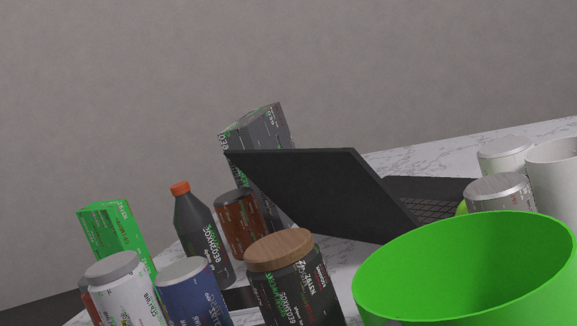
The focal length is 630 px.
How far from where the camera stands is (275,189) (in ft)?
3.368

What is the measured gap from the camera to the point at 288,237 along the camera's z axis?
26.57 inches

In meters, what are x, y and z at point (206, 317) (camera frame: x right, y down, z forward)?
(-0.104, 0.195, 0.794)

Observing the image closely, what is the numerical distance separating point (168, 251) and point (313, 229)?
355 mm

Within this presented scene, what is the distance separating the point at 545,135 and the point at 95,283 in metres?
0.843

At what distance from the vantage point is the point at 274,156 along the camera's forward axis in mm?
910

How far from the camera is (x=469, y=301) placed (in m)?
0.678

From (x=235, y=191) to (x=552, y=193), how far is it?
0.542 metres

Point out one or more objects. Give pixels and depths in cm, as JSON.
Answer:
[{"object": "laptop", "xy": [348, 192], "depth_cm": 86.1}, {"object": "bottle", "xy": [201, 233], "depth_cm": 96.8}, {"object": "jar", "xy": [292, 281], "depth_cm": 63.6}]

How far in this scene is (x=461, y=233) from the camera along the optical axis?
66.0cm

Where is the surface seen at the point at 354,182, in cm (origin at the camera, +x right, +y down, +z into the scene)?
(8.6, 2.5, 82.1)

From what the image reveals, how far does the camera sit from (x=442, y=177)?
1.106 metres

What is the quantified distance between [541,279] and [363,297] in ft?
0.595

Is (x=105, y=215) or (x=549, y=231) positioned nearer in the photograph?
(x=549, y=231)

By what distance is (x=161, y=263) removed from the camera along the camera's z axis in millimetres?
1221

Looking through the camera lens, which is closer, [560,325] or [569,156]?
[560,325]

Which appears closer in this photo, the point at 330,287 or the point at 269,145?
the point at 330,287

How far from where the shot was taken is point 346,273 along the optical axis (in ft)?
2.939
